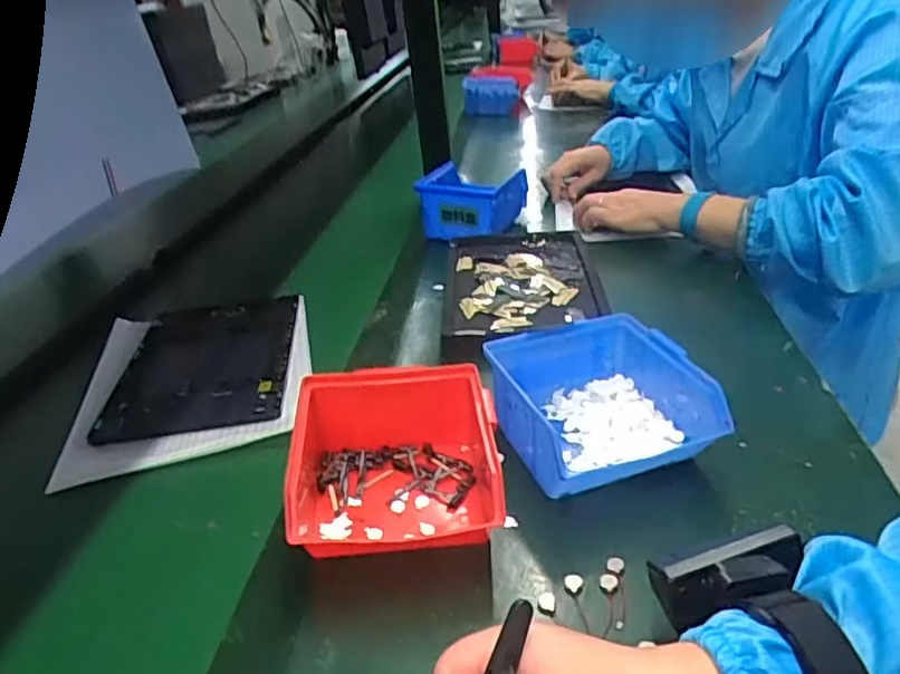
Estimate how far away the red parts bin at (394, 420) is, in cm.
44.2
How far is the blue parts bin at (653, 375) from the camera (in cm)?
48.5
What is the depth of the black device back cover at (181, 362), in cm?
66.4
